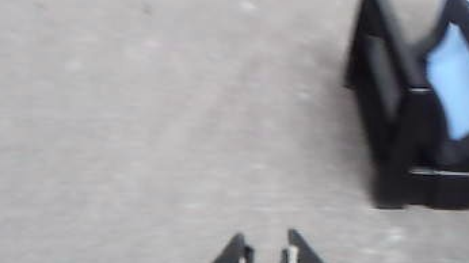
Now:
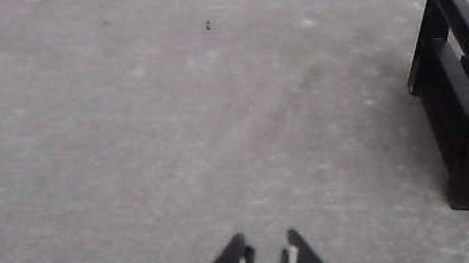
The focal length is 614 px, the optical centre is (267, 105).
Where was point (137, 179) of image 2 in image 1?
[76, 183]
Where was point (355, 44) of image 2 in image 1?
[294, 31]
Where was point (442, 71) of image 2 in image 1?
[372, 71]
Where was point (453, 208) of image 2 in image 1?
[376, 207]
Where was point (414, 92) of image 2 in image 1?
[347, 85]
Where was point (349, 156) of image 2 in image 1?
[282, 154]
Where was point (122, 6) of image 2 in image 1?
out of view
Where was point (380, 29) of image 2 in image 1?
[318, 14]
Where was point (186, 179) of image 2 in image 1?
[124, 182]
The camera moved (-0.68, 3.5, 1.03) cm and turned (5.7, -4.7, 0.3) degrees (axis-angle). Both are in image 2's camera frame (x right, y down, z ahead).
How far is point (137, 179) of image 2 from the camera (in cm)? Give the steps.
Match in image 1: (76, 183)
Lens distortion: small
Without the rotation = (76, 183) rotated by (-5.7, 4.7, -0.3) degrees = (128, 245)
Parallax in y = 245 - 179 = 66 px
Pixels from centre = 245 - 105 = 140 px
Depth = (focal length * move down - pixels from centre * move ahead) / parallax = (614 * 3.5 - 140 * 1.03) / 66 = (2149 - 144.2) / 66 = 2004.8 / 66 = 30.4 cm
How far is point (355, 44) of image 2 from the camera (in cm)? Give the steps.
Match in image 1: (294, 31)
Lens distortion: small
Without the rotation = (294, 31) rotated by (-5.7, 4.7, -0.3) degrees = (344, 92)
Parallax in y = 92 - 44 = 48 px
Pixels from centre = 92 - 105 = -13 px
Depth = (focal length * move down - pixels from centre * move ahead) / parallax = (614 * 3.5 - (-13) * 1.03) / 48 = (2149 - (-13.39)) / 48 = 2162.39 / 48 = 45.0 cm
